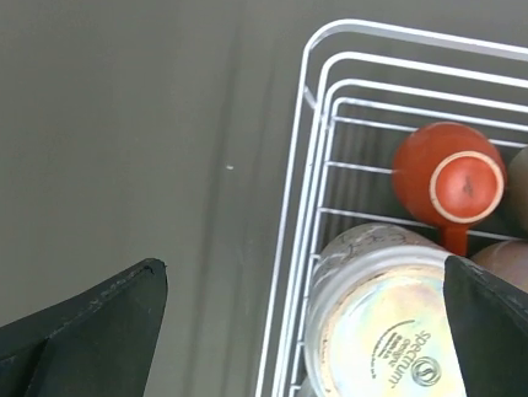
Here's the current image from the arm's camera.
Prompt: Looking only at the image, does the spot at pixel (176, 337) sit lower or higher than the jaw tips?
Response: Lower

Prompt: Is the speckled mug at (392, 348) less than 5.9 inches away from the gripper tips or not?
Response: Yes

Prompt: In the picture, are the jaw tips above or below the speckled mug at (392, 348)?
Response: Above

